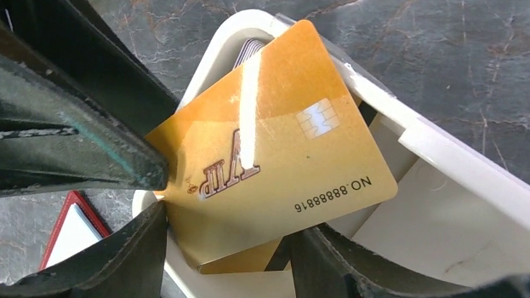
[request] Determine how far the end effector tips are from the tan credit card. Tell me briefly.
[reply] Around 4.7 cm to the tan credit card.
